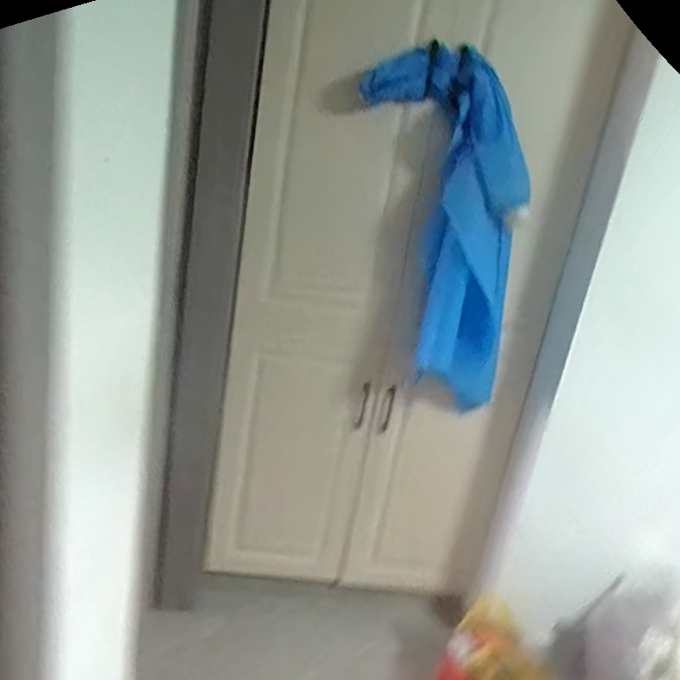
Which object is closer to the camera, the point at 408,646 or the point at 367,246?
the point at 367,246

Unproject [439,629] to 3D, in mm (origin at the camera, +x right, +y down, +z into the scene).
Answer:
(275, 801, 1756)

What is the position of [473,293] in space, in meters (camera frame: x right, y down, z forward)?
(0.316, -0.111, 1.500)

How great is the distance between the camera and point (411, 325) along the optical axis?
1589 millimetres

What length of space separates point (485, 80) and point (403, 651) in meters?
1.471

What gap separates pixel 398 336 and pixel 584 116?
0.675 m

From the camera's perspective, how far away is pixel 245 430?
1.707 meters

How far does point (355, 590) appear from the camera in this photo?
72.56 inches

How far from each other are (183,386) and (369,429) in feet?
1.649

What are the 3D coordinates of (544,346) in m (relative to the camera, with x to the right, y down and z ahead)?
(0.523, 0.017, 1.625)

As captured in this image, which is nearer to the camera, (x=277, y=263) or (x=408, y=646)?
(x=277, y=263)

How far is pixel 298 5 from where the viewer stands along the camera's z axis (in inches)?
55.31

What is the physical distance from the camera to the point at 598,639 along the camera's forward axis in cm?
118.4

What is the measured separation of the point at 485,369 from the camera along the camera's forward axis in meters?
1.621

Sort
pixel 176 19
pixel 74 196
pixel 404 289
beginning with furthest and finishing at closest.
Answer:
pixel 404 289, pixel 176 19, pixel 74 196

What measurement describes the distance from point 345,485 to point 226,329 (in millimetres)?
556

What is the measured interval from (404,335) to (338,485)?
472 millimetres

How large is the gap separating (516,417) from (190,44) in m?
1.373

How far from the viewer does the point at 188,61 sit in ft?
1.929

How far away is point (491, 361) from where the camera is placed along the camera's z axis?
1.622m

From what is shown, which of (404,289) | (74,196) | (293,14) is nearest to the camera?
(74,196)

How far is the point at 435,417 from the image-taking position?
5.550 ft
